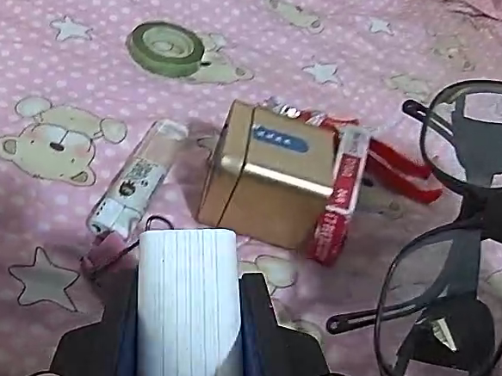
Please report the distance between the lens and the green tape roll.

34.0cm.

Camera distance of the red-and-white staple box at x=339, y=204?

22.8cm.

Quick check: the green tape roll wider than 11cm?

No.

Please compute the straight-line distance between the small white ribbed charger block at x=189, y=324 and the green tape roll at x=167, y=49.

26.0cm.

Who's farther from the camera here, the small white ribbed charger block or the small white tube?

The small white tube.

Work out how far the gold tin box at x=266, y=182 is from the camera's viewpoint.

22.5cm.

